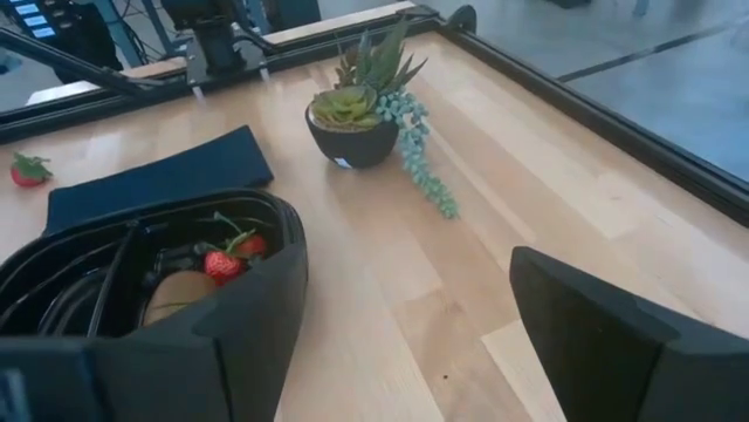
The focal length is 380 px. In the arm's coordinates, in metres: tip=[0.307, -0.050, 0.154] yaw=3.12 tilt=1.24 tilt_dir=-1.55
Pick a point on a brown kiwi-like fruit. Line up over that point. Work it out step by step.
Brown kiwi-like fruit: pixel (181, 292)
Spot straight below the gripper: below the image
Offset right in the image ≈ -0.155 m
Offset up in the image ≈ 0.091 m
Image right, in the arm's axes = (cos(yaw), sin(yaw)) = (cos(3.12), sin(3.12)) = (-1.000, 0.022)
Image up, in the arm's axes = (-sin(yaw), cos(yaw)) = (-0.022, -1.000)
Move = offset right * image right + offset up * image up = -0.155 * (-1.000, 0.022) + 0.091 * (-0.022, -1.000) = (0.153, -0.094) m
Target = tip + move = (0.307, -0.050) + (0.153, -0.094) = (0.460, -0.144) m
Distance to move = sqrt(0.153^2 + (-0.094)^2) = 0.180 m
Lined up to begin with (within 0.02 m)? 0.180 >= 0.02, so no
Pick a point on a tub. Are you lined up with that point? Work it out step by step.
Tub: pixel (222, 263)
Spot straight below the gripper: below the image
Offset right in the image ≈ -0.145 m
Offset up in the image ≈ 0.131 m
Image right, in the arm's axes = (cos(yaw), sin(yaw)) = (cos(3.12), sin(3.12)) = (-1.000, 0.022)
Image up, in the arm's axes = (-sin(yaw), cos(yaw)) = (-0.022, -1.000)
Move = offset right * image right + offset up * image up = -0.145 * (-1.000, 0.022) + 0.131 * (-0.022, -1.000) = (0.142, -0.134) m
Target = tip + move = (0.307, -0.050) + (0.142, -0.134) = (0.449, -0.184) m
Distance to move = sqrt(0.142^2 + (-0.134)^2) = 0.195 m
Lined up (within 0.02 m)? 0.195 >= 0.02, so no
